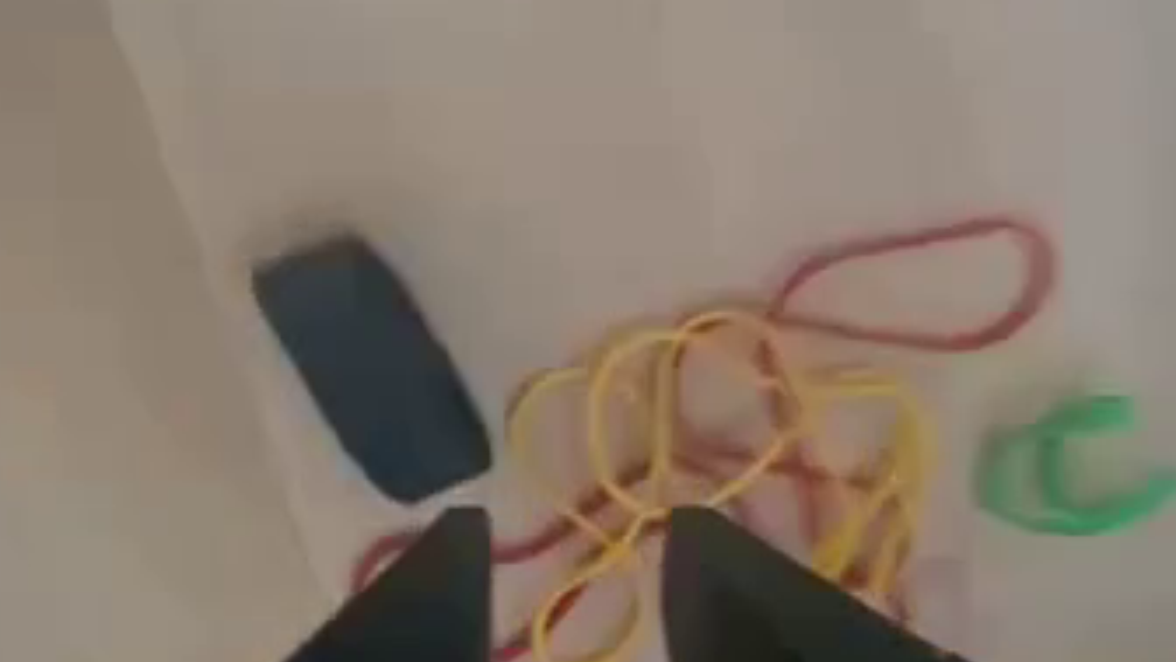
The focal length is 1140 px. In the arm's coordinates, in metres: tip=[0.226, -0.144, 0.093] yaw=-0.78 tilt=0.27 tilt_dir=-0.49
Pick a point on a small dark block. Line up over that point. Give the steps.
Small dark block: pixel (372, 366)
Going straight down, the gripper lands at: (358, 328)
Offset right in the picture ≈ 0.002 m
Offset up in the picture ≈ -0.008 m
Picture right, in the arm's axes = (cos(yaw), sin(yaw)) = (cos(-0.78), sin(-0.78)) = (0.711, -0.703)
Picture up, in the arm's axes = (-sin(yaw), cos(yaw)) = (0.703, 0.711)
Move = offset right × picture right + offset up × picture up = 0.002 × (0.711, -0.703) + (-0.008) × (0.703, 0.711) = (-0.004, -0.007) m
Target = tip + move = (0.226, -0.144) + (-0.004, -0.007) = (0.222, -0.151) m
Distance to move = √((-0.004)² + (-0.007)²) = 0.008 m
Lined up before moving (within 0.02 m)? 0.008 < 0.02, so yes
